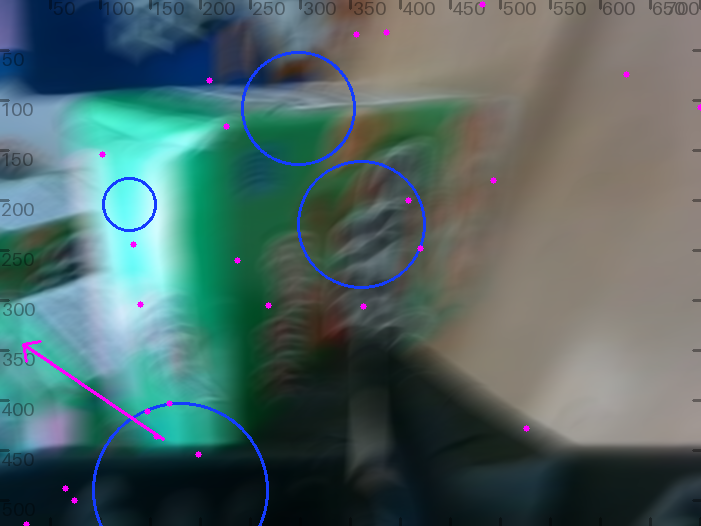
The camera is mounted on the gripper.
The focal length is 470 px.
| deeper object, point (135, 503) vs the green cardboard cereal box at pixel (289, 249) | green cardboard cereal box at pixel (289, 249) |
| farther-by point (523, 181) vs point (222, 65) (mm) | 78 |
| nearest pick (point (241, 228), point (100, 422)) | point (241, 228) |
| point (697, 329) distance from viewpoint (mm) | 188 |
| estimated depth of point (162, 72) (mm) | 112 |
